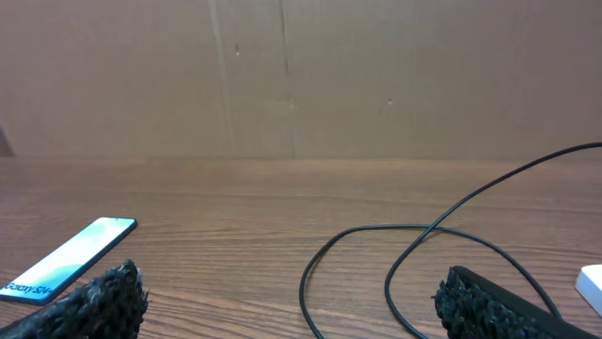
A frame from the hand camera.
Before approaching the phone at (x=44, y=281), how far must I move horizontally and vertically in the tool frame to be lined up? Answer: left by 30.8 centimeters, down by 20.4 centimeters
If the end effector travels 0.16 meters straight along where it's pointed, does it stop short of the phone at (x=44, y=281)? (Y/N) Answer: Y
